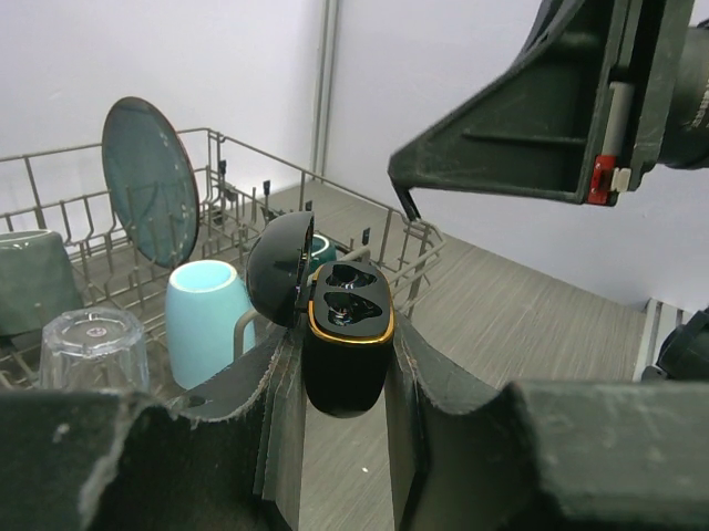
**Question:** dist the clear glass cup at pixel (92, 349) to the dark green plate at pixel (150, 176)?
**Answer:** Roughly 27.9 cm

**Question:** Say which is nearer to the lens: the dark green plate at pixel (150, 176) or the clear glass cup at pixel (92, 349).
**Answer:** The clear glass cup

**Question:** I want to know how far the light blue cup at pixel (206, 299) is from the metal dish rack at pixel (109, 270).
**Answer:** Roughly 30.4 cm

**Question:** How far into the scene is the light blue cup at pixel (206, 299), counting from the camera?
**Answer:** Roughly 36.0 cm

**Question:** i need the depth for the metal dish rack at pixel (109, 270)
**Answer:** Roughly 58.1 cm

